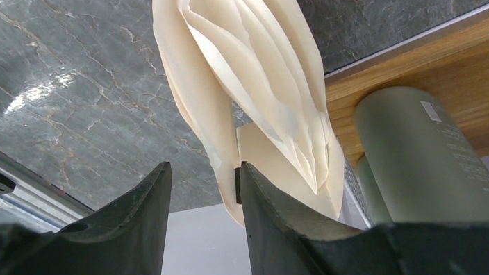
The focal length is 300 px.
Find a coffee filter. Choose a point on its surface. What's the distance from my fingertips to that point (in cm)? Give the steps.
Where the fingertips would meet: at (203, 165), depth ~ 14.9 cm
Coffee filter: at (248, 67), depth ~ 14.3 cm
Forward = object depth - fingertip depth = 14.3 - 14.9 = -0.6 cm
Right of the fingertips ~ 2.1 cm
Down from the fingertips ~ -4.8 cm
Straight-line distance = sqrt(forward**2 + right**2 + down**2) = sqrt((-0.6)**2 + 2.1**2 + (-4.8)**2) = 5.3 cm
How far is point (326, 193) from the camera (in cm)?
16.4
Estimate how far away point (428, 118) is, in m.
0.218
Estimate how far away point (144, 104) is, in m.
0.283
